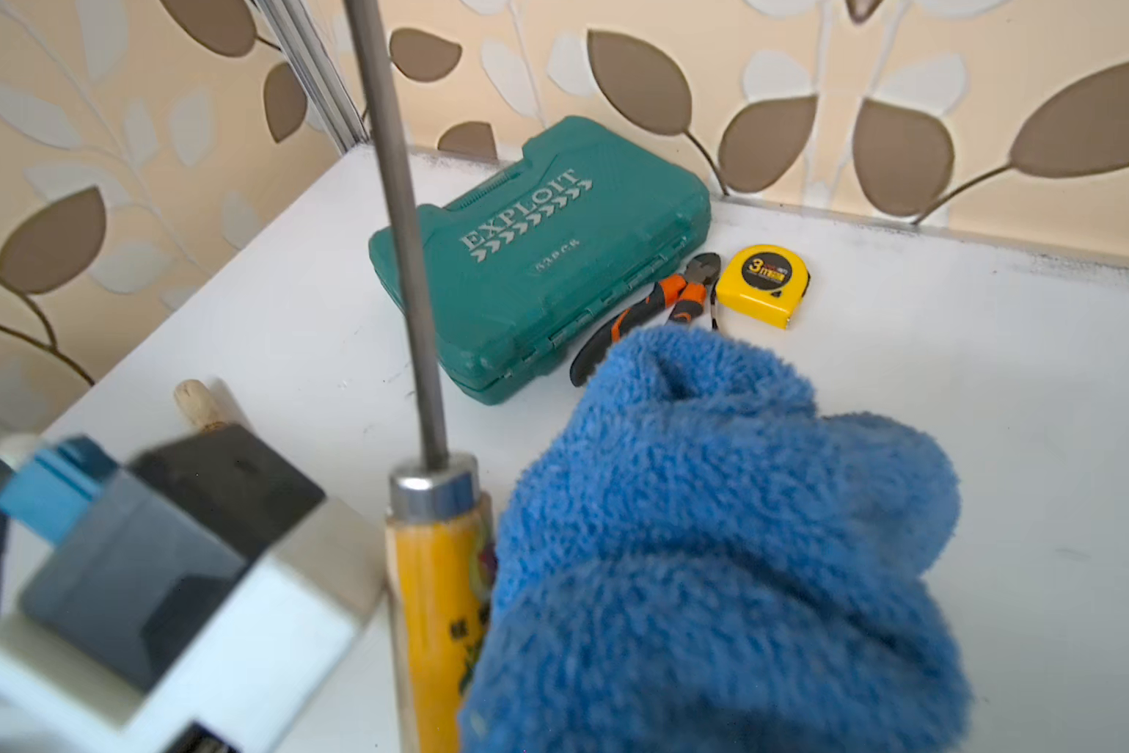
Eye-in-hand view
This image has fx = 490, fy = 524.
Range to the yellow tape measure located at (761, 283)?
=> Around 36.2 cm.
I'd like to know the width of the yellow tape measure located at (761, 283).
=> Around 5.8 cm.
